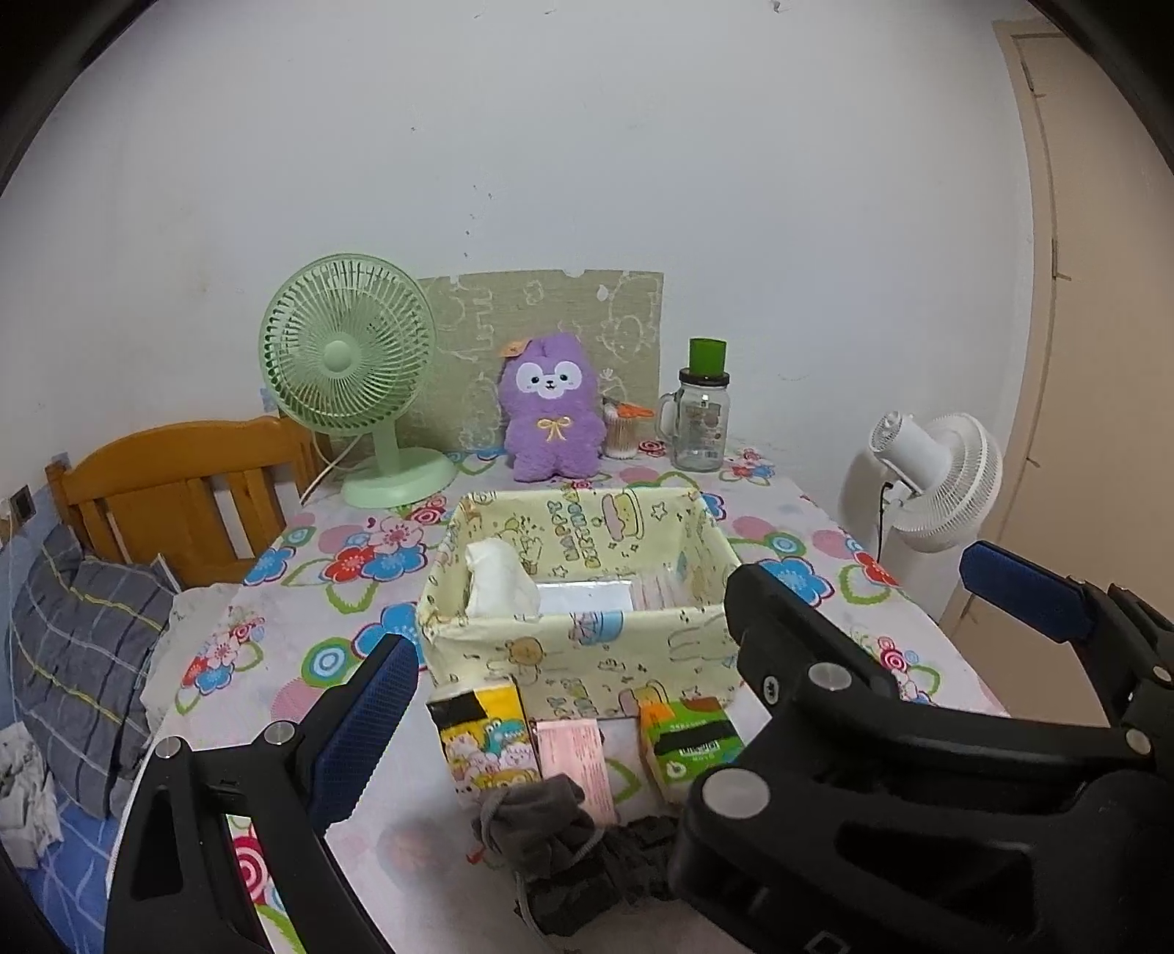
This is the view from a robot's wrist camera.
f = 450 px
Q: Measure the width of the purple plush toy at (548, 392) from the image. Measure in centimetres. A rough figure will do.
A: 13 centimetres
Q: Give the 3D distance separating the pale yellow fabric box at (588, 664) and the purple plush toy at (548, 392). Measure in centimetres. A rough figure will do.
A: 43 centimetres
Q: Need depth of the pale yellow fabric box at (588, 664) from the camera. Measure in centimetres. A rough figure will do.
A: 25 centimetres
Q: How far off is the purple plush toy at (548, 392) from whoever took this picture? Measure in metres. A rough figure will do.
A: 0.59 metres
